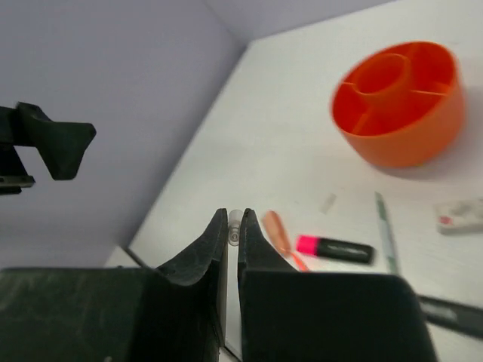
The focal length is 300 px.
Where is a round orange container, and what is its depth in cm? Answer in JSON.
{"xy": [398, 107], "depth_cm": 35.0}
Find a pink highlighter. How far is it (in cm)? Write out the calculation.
Position in the image: (311, 245)
Edges: (296, 243), (373, 256)
Span in the image = sqrt((373 - 296)^2 + (256 - 243)^2) = 78 px
Actual span ≈ 10.6 cm
Depth = focal length * actual span / span in the image = 300 * 10.6 / 78 = 40.8 cm
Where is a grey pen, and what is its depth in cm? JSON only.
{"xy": [385, 228], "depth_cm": 37.4}
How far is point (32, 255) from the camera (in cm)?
66.0
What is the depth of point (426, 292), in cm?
31.3
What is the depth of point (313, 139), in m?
0.533
